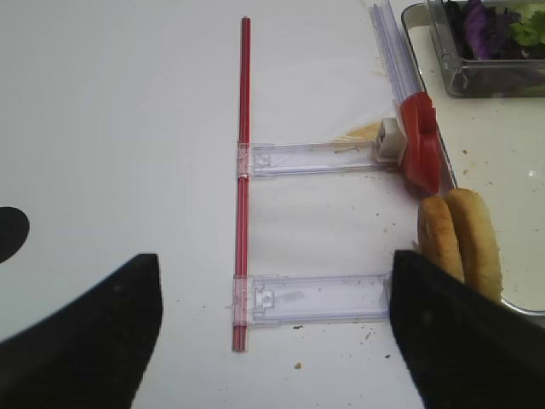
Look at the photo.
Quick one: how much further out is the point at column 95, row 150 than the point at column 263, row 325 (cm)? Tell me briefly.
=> About 10.3 centimeters further away.
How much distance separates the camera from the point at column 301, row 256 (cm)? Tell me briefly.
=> 35.0 centimeters or so.
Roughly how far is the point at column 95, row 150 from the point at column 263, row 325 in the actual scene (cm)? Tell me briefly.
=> My estimate is 24.6 centimeters.
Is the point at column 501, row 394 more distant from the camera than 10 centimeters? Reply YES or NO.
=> NO
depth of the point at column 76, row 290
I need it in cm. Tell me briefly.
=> About 34.3 centimeters from the camera.
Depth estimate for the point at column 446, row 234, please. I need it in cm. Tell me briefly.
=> Somewhere near 25.7 centimeters.
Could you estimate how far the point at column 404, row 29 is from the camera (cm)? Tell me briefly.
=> Approximately 47.5 centimeters.
